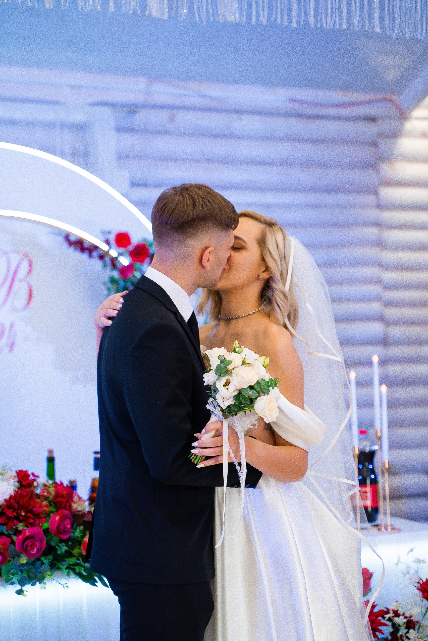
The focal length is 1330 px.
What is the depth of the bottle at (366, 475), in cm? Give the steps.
Edges: (367, 429), (368, 521)
True span: about 33.4 cm
Apparent span = sqrt((368 - 367)^2 + (521 - 429)^2) = 92 px
Depth = focal length * true span / apparent span = 1330 * 33.4 / 92 = 482.8 cm
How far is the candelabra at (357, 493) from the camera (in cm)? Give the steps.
Edges: (355, 446), (358, 530)
True span: about 29.1 cm
Apparent span = sqrt((358 - 355)^2 + (530 - 446)^2) = 84 px
Depth = focal length * true span / apparent span = 1330 * 29.1 / 84 = 460.8 cm
